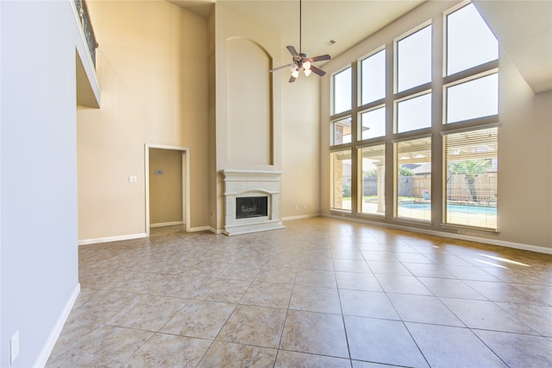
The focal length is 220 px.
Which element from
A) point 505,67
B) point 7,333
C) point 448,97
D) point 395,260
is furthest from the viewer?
point 448,97

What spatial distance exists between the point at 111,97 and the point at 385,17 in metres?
6.86

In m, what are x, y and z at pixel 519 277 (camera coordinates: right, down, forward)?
(3.12, 1.20, 2.85)

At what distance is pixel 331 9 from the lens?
5.43m

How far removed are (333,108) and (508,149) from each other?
15.8 ft

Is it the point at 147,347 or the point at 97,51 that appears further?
the point at 97,51

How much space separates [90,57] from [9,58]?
347cm

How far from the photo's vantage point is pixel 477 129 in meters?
4.54

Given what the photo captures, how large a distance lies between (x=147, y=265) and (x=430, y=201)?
6.03 m

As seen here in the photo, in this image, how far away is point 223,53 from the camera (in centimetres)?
552

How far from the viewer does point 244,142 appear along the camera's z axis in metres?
5.92

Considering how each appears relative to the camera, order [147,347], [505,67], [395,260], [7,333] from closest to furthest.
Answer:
[7,333], [147,347], [395,260], [505,67]

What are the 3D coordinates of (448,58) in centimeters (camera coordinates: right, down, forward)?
(390, -283, 502)

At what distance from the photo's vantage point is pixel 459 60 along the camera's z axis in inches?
191

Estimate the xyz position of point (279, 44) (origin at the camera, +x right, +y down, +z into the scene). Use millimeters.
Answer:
(113, -4048, 6477)

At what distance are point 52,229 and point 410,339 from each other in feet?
9.74

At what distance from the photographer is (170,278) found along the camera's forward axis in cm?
289

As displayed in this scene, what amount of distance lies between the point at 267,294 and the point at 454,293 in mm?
2066

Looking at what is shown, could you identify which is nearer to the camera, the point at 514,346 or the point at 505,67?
the point at 514,346

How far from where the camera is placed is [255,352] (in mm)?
1615

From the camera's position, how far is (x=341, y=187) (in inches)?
303

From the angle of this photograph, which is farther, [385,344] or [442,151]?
[442,151]

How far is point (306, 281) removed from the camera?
281 centimetres
